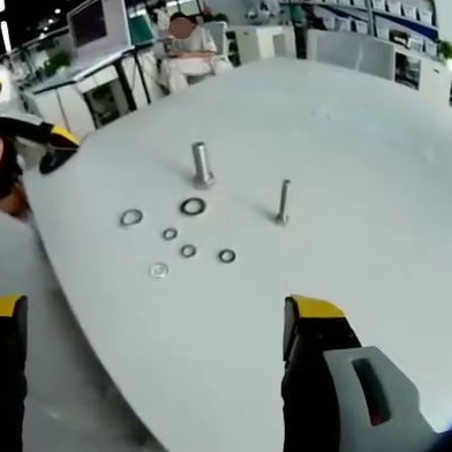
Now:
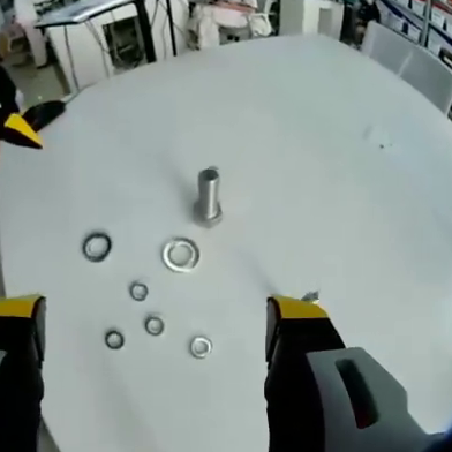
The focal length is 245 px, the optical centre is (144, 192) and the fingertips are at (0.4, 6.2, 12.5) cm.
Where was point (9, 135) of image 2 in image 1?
[55, 140]
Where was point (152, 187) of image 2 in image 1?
[162, 176]
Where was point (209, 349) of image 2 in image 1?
[233, 258]
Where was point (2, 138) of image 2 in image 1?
[50, 146]
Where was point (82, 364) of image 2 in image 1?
[134, 297]
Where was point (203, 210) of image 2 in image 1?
[201, 176]
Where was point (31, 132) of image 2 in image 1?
[73, 140]
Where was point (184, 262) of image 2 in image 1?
[197, 211]
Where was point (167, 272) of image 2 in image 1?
[187, 219]
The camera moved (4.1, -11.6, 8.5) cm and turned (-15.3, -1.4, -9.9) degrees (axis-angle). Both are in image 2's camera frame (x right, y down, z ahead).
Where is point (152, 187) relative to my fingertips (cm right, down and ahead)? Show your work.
Same point in image 1: (162, 176)
Lens distortion: small
With the camera's turn undone = (162, 176) rotated by (15.3, 1.4, 9.9) degrees = (178, 112)
Parallax in y = 112 − 187 = -75 px
Pixels from centre = 112 − 192 = -80 px
Depth = (focal length × move down − pixels from centre × move ahead) ÷ parallax = (245 × (-11.6) − (-80) × 8.5) ÷ (-75) = (-2842 − (-680)) ÷ (-75) = -2162 ÷ (-75) = 28.8 cm
Right of the camera = (x − centre x) × depth ÷ focal length = (152 − 144) × 28.8 ÷ 245 = 0.9 cm
Down from the camera = (y − centre y) × depth ÷ focal length = (187 − 192) × 28.8 ÷ 245 = -0.6 cm
Offset = (right, down, depth) − fingertips = (0.9, -0.6, 28.8) − (0.4, 6.2, 12.5) = (0.5, -6.8, 16.3) cm
If I closed now, would that point be between the fingertips? no
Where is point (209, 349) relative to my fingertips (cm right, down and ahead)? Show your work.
Same point in image 1: (233, 258)
Lens distortion: too large to triangulate
Depth ≈ 17.0 cm
Right of the camera ≈ 5.5 cm
Down from the camera ≈ 13.2 cm
Offset = (right, down, depth) − fingertips = (5.5, 13.2, 17.0) − (0.4, 6.2, 12.5) = (5.1, 7.0, 4.5) cm
If I closed now, would that point be between the fingertips? no
